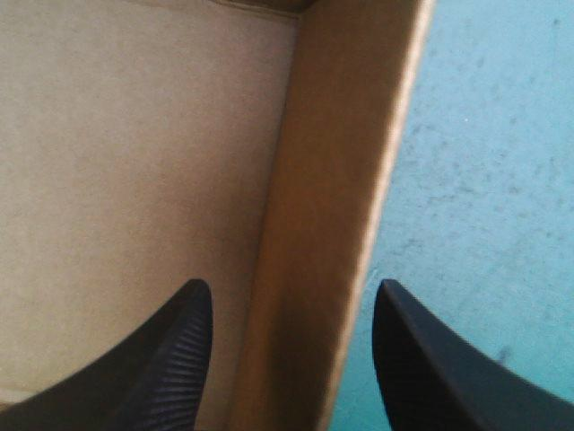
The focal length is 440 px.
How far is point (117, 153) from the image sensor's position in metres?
0.170

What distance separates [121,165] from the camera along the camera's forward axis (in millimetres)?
171

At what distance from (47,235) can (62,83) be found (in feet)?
0.191

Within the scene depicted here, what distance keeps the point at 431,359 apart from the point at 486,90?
0.437 feet

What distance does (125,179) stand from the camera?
172 mm

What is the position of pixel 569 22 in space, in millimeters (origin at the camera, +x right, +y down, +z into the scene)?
(113, -68, 177)

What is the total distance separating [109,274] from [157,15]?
0.101m

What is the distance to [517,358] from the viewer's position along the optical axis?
0.198 m

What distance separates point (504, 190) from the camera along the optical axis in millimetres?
186

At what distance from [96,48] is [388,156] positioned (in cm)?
12.6

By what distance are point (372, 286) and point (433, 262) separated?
28 millimetres

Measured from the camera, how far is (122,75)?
166 mm

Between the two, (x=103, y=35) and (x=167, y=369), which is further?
(x=103, y=35)

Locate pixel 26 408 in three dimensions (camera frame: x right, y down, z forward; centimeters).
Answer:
(-3.7, 3.1, 6.4)

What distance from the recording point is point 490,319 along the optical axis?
194 millimetres

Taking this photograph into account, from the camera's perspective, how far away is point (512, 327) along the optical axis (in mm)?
195

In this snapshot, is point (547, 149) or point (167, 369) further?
point (547, 149)

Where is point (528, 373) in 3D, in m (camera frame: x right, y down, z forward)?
(0.108, 0.080, 0.200)

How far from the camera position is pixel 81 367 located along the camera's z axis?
18.1cm

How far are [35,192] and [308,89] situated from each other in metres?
0.111
